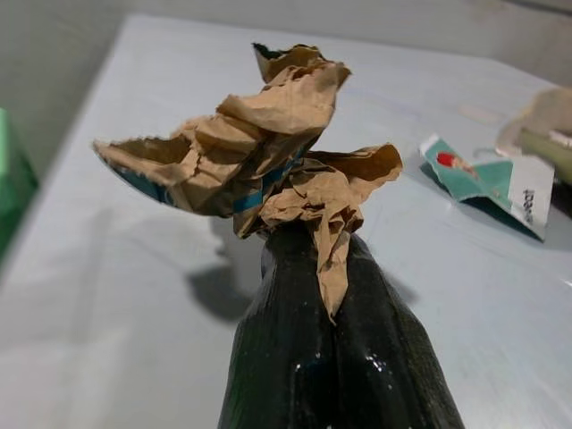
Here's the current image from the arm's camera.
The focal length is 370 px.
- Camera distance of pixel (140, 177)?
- Around 9.7 centimetres.
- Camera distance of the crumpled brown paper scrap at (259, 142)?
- Around 9.4 centimetres.
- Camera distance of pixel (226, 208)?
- Around 10.4 centimetres.
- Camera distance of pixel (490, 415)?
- Around 11.3 centimetres.
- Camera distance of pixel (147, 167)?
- Around 9.7 centimetres.
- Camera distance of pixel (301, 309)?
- Around 6.2 centimetres.
